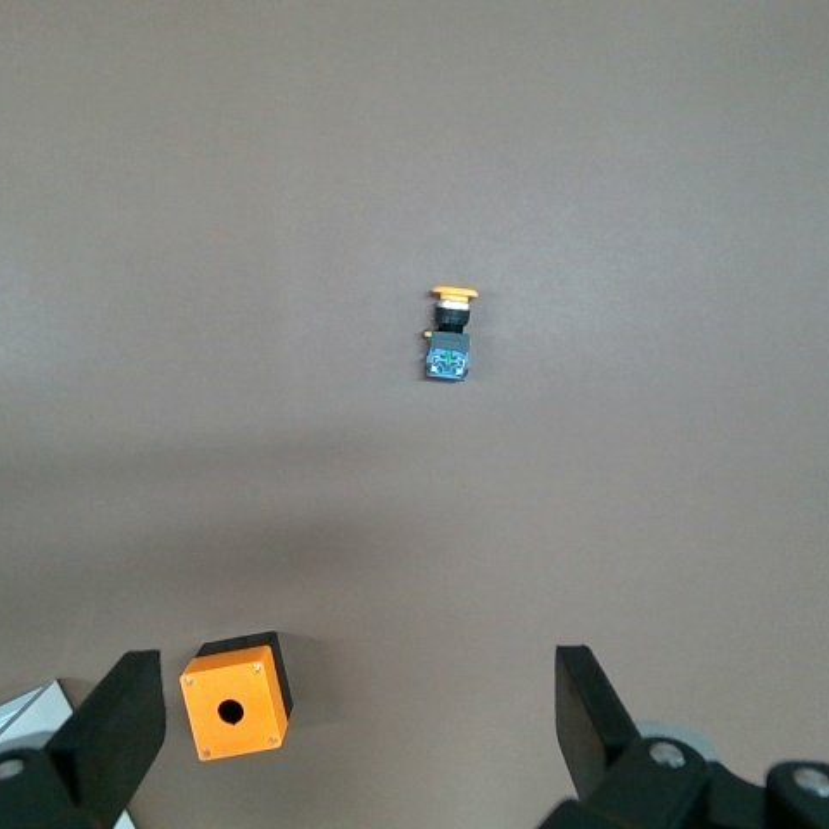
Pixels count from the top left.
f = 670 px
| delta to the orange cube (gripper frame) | left by 128 mm, down by 217 mm, forward by 368 mm |
